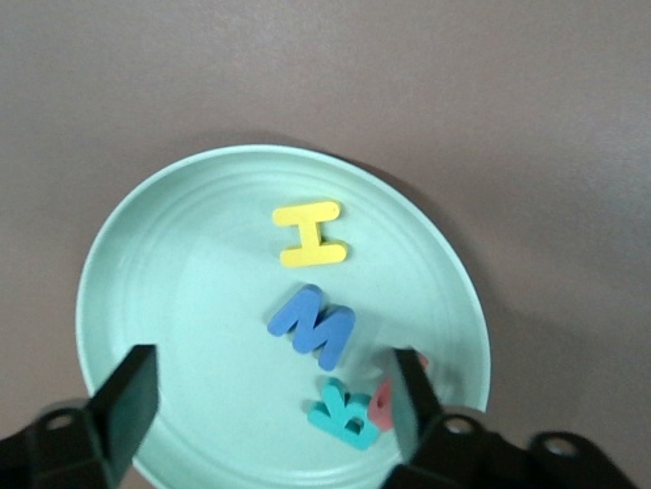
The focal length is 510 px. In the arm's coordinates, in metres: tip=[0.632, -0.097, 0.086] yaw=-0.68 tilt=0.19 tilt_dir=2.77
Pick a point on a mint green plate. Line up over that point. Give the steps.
Mint green plate: pixel (185, 275)
Where the gripper would land: (317, 293)
Gap right in the picture ≈ -0.070 m
Gap up in the picture ≈ 0.004 m
Picture right, in the arm's axes = (cos(yaw), sin(yaw)) = (cos(-0.68), sin(-0.68)) = (0.778, -0.629)
Picture up, in the arm's axes = (-sin(yaw), cos(yaw)) = (0.629, 0.778)
Move = gap right · picture right + gap up · picture up = -0.070 · (0.778, -0.629) + 0.004 · (0.629, 0.778) = (-0.052, 0.047) m
Target = tip + move = (0.632, -0.097) + (-0.052, 0.047) = (0.580, -0.050) m
Distance to move = √((-0.052)² + 0.047²) = 0.070 m
Already lined up (within 0.02 m)? 0.070 ≥ 0.02, so no
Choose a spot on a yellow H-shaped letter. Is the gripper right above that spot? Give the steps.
Yellow H-shaped letter: pixel (312, 251)
Where the gripper would land: (317, 293)
Gap right in the picture ≈ -0.001 m
Gap up in the picture ≈ 0.021 m
Picture right, in the arm's axes = (cos(yaw), sin(yaw)) = (cos(-0.68), sin(-0.68)) = (0.778, -0.629)
Picture up, in the arm's axes = (-sin(yaw), cos(yaw)) = (0.629, 0.778)
Move = gap right · picture right + gap up · picture up = -0.001 · (0.778, -0.629) + 0.021 · (0.629, 0.778) = (0.012, 0.017) m
Target = tip + move = (0.632, -0.097) + (0.012, 0.017) = (0.644, -0.080) m
Distance to move = √(0.012² + 0.017²) = 0.021 m
Lined up (within 0.02 m)? 0.021 ≥ 0.02, so no
